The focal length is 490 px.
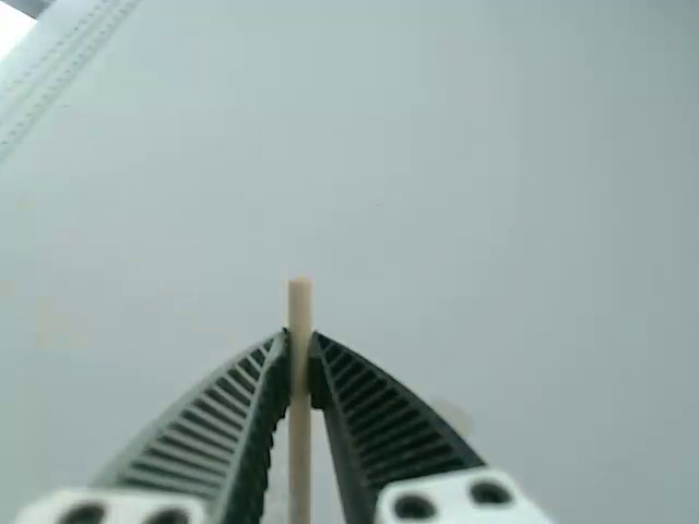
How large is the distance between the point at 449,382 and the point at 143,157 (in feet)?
1.357

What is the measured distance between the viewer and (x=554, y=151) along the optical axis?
643 millimetres

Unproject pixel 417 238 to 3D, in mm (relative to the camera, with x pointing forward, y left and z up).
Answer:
(573, -80, 30)

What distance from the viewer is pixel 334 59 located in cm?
63.3

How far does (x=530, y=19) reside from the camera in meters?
0.711

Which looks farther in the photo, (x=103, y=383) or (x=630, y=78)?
(x=630, y=78)

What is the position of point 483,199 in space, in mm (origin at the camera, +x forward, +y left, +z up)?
(604, -164, 80)

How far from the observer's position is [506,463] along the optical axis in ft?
1.679

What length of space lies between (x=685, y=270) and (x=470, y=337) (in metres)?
0.305

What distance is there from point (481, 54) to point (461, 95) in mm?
79

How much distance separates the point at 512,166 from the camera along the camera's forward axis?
625 mm

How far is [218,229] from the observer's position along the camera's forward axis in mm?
530

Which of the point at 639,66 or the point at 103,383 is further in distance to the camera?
the point at 639,66

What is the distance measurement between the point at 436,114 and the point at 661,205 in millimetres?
317

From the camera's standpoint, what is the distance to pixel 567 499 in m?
0.510

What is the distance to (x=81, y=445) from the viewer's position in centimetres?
44.3

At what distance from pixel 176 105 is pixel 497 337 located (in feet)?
1.488

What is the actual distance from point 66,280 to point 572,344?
0.543 metres

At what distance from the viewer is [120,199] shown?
52.3 cm

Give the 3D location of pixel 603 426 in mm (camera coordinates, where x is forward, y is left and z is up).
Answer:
(540, -277, -176)
